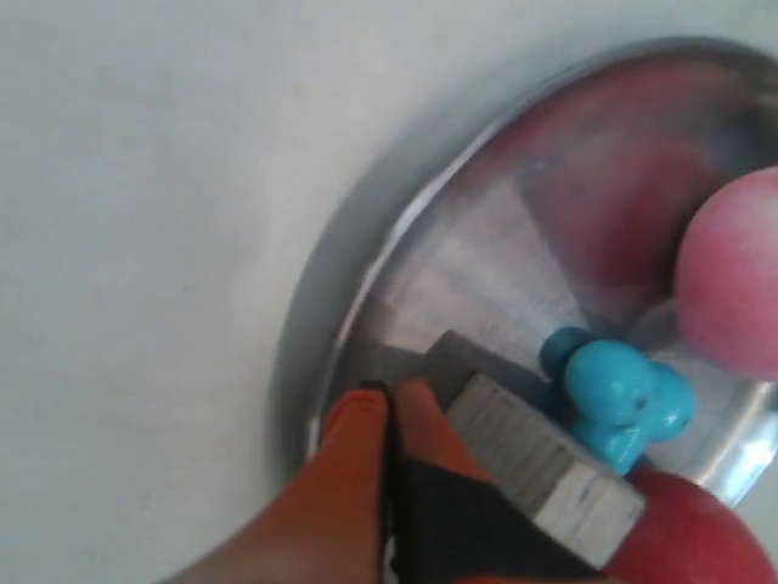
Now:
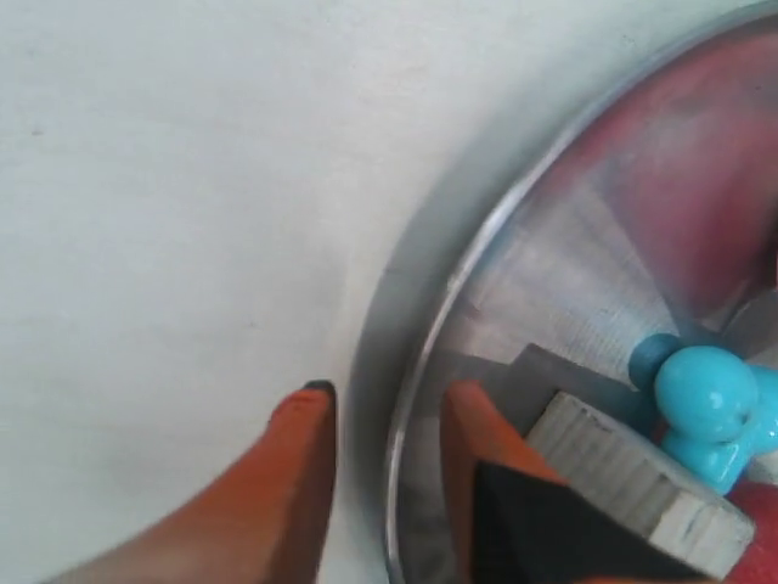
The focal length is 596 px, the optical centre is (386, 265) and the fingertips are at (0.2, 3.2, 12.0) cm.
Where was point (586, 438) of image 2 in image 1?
[498, 412]
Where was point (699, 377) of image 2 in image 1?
[604, 369]
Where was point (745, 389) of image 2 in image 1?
[644, 381]
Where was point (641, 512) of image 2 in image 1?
[540, 477]
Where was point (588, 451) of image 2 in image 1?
[499, 425]
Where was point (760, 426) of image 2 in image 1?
[656, 414]
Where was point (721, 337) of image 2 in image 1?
[626, 334]
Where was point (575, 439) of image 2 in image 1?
[488, 413]
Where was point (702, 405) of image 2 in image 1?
[605, 392]
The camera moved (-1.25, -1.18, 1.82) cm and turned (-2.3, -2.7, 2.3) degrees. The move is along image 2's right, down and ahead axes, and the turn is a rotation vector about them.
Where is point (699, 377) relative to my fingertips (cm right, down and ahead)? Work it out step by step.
Same point in image 1: (604, 369)
Lens distortion: small
Without the rotation = (604, 369) rotated by (2.3, 2.7, -2.3) degrees = (639, 337)
Shift in x = 639 - 699 = -60 px
Pixels from centre = 639 - 386 = 253 px
Depth = (focal length * move right - pixels from centre * move ahead) / shift = (596 * (-1.25) - 253 * 1.82) / (-60) = (-745 - 460.46) / (-60) = -1205.46 / (-60) = 20.1 cm
Right of the camera = (x - centre x) * depth / focal length = (699 - 386) * 20.1 / 596 = 10.6 cm
Down from the camera = (y - centre y) * depth / focal length = (377 - 265) * 20.1 / 596 = 3.8 cm
From the fingertips = (right, down, depth) - fingertips = (10.6, 3.8, 20.1) - (0.2, 3.2, 12.0) = (10.4, 0.6, 8.1) cm
Is that point where the fingertips would close? no
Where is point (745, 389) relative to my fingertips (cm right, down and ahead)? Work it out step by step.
Same point in image 1: (644, 381)
Lens distortion: small
Without the rotation = (644, 381) rotated by (2.3, 2.7, -2.3) degrees = (680, 347)
Shift in x = 680 - 745 = -65 px
Pixels from centre = 680 - 386 = 294 px
Depth = (focal length * move right - pixels from centre * move ahead) / shift = (596 * (-1.25) - 294 * 1.82) / (-65) = (-745 - 535.08) / (-65) = -1280.08 / (-65) = 19.7 cm
Right of the camera ~ 11.7 cm
Down from the camera ~ 4.1 cm
From the fingertips = (right, down, depth) - fingertips = (11.7, 4.1, 19.7) - (0.2, 3.2, 12.0) = (11.5, 0.9, 7.7) cm
Is that point where the fingertips would close? no
